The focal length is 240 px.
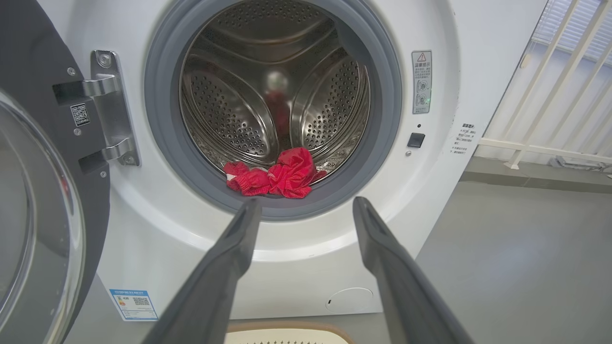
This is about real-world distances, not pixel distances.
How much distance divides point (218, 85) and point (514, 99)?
4.535 feet

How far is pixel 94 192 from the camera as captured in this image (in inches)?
9.69

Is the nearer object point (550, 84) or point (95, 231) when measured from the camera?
point (95, 231)

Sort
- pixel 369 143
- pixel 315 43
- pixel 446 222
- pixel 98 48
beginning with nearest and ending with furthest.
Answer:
pixel 98 48
pixel 369 143
pixel 315 43
pixel 446 222

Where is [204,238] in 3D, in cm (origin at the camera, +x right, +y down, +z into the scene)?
(-16.1, 11.8, 37.5)

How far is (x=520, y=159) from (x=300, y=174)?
1457 mm

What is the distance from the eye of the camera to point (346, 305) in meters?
0.492

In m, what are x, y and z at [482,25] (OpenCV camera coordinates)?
(0.202, -0.159, 0.253)

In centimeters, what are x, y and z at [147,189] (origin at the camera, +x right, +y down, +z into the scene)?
(-21.9, 3.4, 32.3)

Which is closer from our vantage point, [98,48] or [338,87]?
[98,48]

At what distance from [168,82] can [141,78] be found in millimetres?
30

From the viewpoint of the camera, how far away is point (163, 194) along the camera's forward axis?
33.1 centimetres

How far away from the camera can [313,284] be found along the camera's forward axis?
0.442 meters

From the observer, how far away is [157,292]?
407mm

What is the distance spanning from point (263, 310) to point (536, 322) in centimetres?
71.0

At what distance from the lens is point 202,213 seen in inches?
14.03

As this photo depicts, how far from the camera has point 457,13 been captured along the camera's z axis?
24.5cm

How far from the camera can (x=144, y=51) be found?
0.246 m

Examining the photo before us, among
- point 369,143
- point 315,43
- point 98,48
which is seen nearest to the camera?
point 98,48

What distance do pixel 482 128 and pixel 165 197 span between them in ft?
1.505

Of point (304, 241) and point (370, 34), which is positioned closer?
point (370, 34)

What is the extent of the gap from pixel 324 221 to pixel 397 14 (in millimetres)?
305

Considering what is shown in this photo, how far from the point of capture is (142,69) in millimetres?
254
